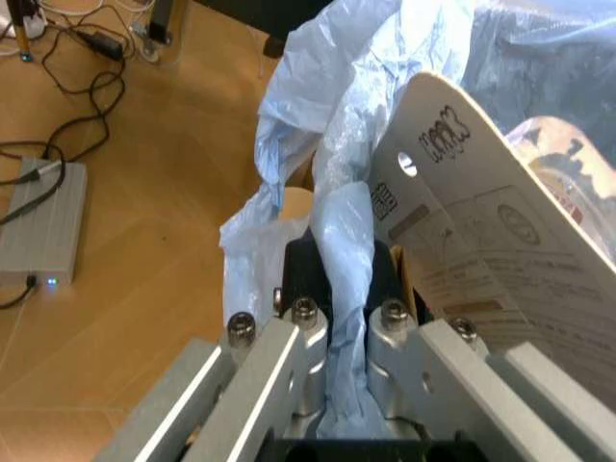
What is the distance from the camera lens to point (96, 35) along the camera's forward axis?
1.088 meters

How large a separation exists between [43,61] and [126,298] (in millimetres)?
685

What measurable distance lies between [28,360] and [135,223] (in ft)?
1.070

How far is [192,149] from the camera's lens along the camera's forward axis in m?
1.051

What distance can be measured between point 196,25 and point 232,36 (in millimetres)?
156

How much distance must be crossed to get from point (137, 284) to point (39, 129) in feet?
1.500

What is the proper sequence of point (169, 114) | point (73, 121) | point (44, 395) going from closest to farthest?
point (44, 395) → point (73, 121) → point (169, 114)

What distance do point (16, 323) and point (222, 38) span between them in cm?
111.1

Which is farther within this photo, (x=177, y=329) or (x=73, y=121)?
(x=73, y=121)

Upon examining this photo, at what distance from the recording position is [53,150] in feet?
2.803

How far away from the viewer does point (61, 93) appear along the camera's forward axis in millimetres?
950

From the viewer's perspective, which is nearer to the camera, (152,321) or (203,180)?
(152,321)

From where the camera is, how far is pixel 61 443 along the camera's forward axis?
61.2 centimetres

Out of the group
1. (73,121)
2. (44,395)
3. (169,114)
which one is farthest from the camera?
(169,114)

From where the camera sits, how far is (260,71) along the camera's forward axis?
1.390 metres

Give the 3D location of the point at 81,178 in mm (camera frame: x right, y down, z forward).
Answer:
(-594, -108, 821)

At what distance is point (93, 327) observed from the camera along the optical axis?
0.717m

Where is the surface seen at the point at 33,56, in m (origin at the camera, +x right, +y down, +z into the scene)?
(-0.852, -0.414, 0.969)

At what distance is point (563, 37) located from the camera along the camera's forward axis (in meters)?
0.137

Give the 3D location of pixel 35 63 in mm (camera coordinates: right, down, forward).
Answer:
(-841, -396, 963)

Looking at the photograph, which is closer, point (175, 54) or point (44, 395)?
point (44, 395)

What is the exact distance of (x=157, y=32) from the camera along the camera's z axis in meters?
1.070

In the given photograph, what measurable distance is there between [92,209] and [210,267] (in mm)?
330
